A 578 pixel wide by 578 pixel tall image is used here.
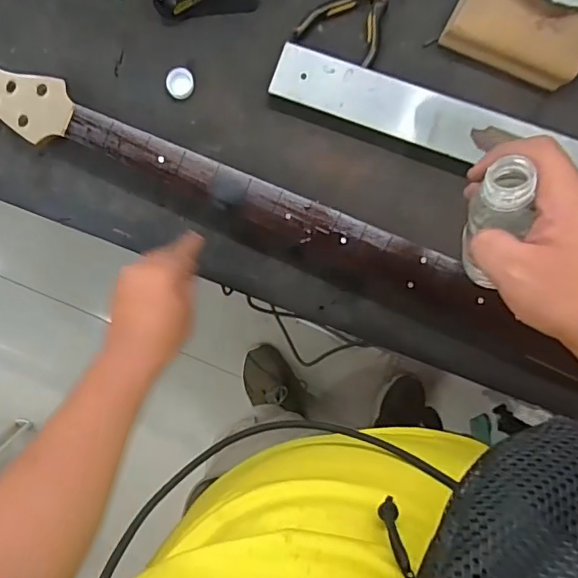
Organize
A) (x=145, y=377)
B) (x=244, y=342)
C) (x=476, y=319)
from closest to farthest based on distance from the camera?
(x=145, y=377) → (x=476, y=319) → (x=244, y=342)

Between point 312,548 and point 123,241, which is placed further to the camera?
point 123,241

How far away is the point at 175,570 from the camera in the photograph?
0.817 ft

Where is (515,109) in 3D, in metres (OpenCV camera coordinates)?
(0.227, -0.188, 0.641)

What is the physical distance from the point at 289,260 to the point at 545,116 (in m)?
0.310

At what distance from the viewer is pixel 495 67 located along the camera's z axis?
0.618 meters

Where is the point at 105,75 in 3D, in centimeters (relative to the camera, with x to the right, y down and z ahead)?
(-22.8, -25.7, 60.4)

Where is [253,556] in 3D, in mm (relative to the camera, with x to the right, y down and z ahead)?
(-21, 140, 260)

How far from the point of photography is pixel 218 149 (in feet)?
2.034

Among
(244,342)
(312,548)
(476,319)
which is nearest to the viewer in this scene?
(312,548)

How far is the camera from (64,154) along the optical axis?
587 millimetres

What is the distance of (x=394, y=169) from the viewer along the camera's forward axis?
0.625 metres

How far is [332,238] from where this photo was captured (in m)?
0.587

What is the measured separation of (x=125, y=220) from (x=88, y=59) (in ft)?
0.657

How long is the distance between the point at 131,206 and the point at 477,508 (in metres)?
0.509

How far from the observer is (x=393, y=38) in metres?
0.627

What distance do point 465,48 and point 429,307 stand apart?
0.897 feet

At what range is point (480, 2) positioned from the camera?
586 millimetres

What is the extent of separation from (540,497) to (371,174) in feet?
1.516

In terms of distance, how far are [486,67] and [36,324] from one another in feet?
4.640

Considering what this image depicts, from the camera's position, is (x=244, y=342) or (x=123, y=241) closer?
(x=123, y=241)

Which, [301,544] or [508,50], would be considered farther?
[508,50]

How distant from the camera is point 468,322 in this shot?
59.7cm
